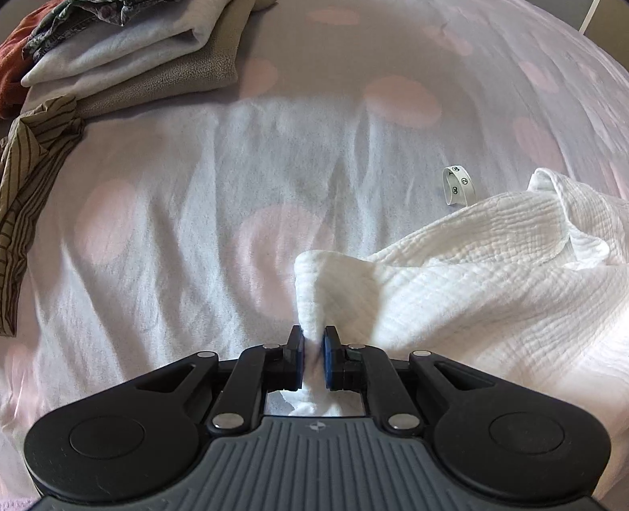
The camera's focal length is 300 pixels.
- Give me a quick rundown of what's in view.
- A black two-jaw gripper is at the bottom, with its tips at the edge of a crinkled white garment or cloth. Folded fabrics, including a striped one, are at the upper left, and a small curled white strip with black markings lies near the white cloth. Everything is on a pale sheet with pink dots.
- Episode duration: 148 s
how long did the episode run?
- 148 s
- how about the pink-dotted duvet seen at column 195, row 196, is it farther than 16 inches from the camera
(Y/N)
- N.
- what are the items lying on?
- A pale, pink-dotted bed sheet or cover
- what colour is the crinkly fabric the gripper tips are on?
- White
- Distance of the spot at column 484, row 178 from camera < 19 inches? (Y/N)
- Y.
